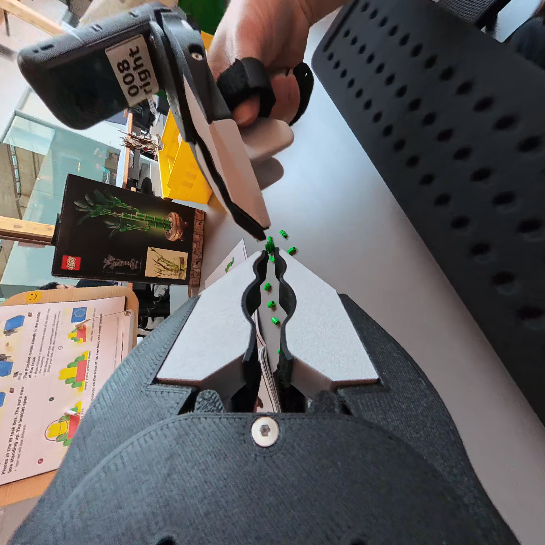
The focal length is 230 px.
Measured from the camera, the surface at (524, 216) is 0.13 m away.
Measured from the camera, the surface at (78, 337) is 0.45 m away.
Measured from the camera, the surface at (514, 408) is 0.14 m away.
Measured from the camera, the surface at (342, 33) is 0.26 m away.
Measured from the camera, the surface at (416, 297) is 0.19 m away.
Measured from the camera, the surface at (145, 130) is 3.78 m away.
